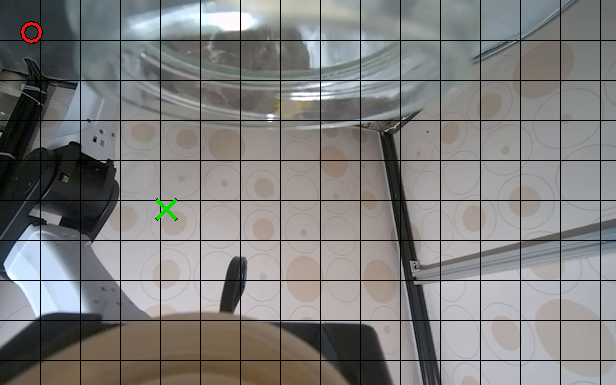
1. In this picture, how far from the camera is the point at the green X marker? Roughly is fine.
roughly 650 mm
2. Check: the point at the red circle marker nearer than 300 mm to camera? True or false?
false
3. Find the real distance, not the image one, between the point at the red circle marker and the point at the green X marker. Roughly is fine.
roughly 449 mm
